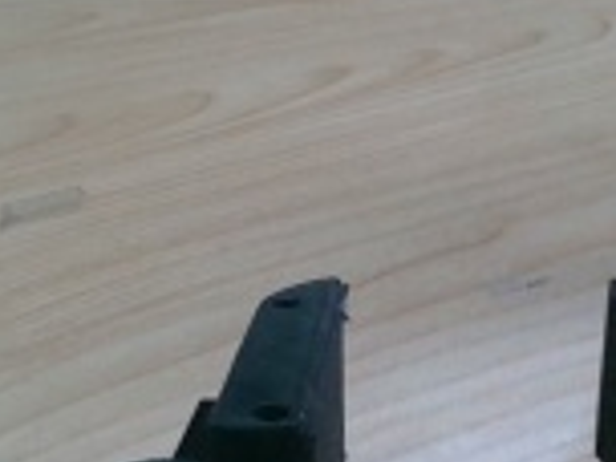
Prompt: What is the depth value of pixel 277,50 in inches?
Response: Approximately 12.2 inches.

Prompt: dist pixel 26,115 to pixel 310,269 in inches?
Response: I'd say 4.1 inches.

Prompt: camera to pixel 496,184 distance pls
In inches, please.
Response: Looks like 10.2 inches.

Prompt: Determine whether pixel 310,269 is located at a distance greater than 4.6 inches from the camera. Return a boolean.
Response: True

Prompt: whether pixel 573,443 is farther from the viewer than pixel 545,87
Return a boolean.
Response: False

